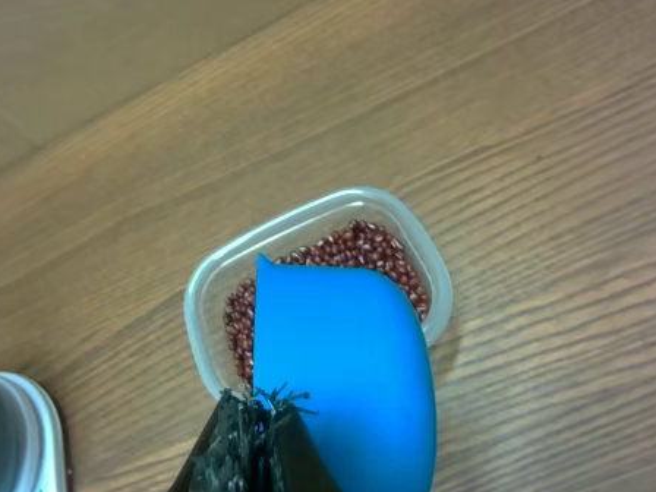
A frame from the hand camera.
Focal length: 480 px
the spot at <25, 384> camera distance: 0.359 m.
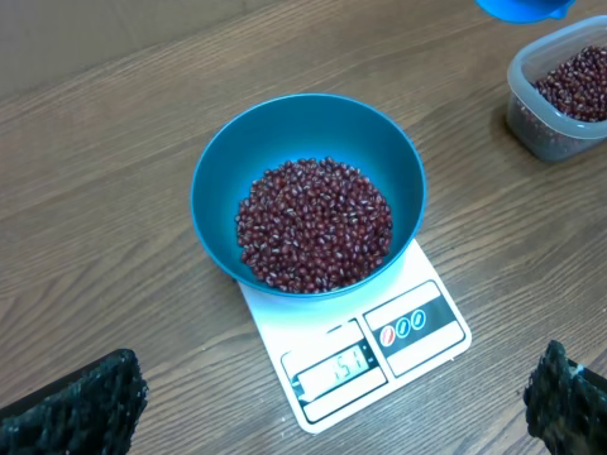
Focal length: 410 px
the spot at <294, 108> camera distance: 0.337 m.
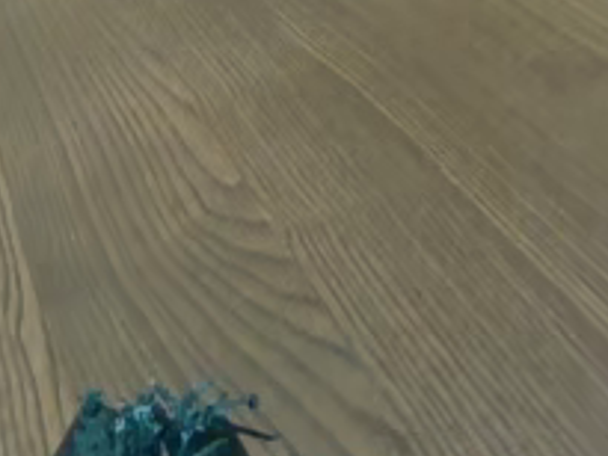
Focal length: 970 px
the spot at <131, 392> camera distance: 0.431 m.
